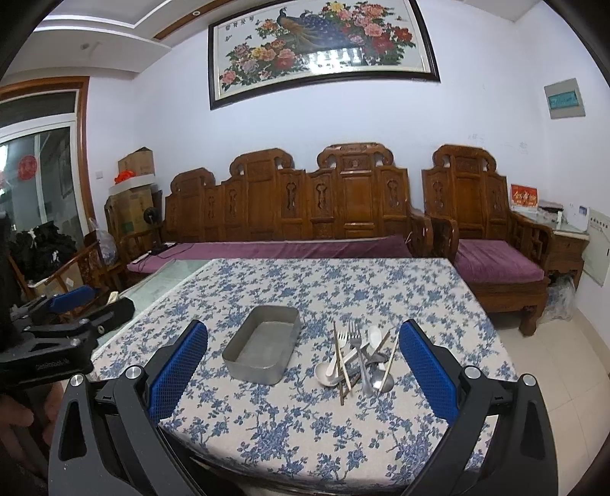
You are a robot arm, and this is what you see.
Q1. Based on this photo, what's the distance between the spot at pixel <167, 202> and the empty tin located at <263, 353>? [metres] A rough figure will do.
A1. 2.1 meters

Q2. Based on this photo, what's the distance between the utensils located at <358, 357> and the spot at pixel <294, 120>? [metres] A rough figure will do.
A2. 1.6 meters

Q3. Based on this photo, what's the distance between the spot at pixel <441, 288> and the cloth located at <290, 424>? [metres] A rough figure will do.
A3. 0.6 meters

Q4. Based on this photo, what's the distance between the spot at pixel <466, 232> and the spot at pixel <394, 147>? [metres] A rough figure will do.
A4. 0.8 meters

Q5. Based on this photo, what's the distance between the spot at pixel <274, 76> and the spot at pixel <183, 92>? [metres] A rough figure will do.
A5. 0.9 meters

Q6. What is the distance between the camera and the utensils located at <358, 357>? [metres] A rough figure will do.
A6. 0.5 meters

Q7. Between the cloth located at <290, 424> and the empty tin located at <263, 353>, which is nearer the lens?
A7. the cloth

